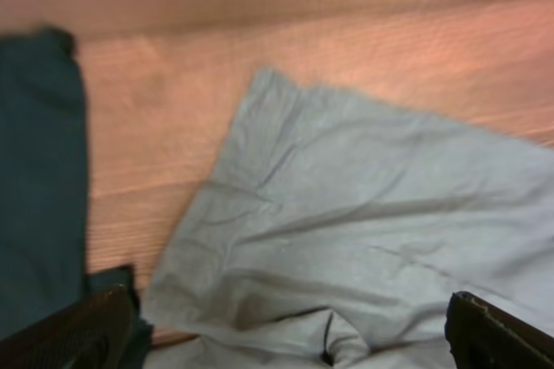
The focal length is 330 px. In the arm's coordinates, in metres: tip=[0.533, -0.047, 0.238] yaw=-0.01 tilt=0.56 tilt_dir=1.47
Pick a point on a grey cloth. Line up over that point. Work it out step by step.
Grey cloth: pixel (372, 208)
Where the gripper would land: (275, 243)
Offset right in the picture ≈ 0.103 m
Offset up in the picture ≈ 0.037 m
Picture right, in the arm's axes = (cos(yaw), sin(yaw)) = (cos(-0.01), sin(-0.01)) = (1.000, -0.010)
Picture up, in the arm's axes = (-sin(yaw), cos(yaw)) = (0.010, 1.000)
Move = offset right × picture right + offset up × picture up = 0.103 × (1.000, -0.010) + 0.037 × (0.010, 1.000) = (0.103, 0.036) m
Goal = tip + move = (0.533, -0.047) + (0.103, 0.036) = (0.636, -0.011) m
Distance to move = √(0.103² + 0.036²) = 0.109 m
Lined up to begin with (within 0.02 m)? 0.109 ≥ 0.02, so no
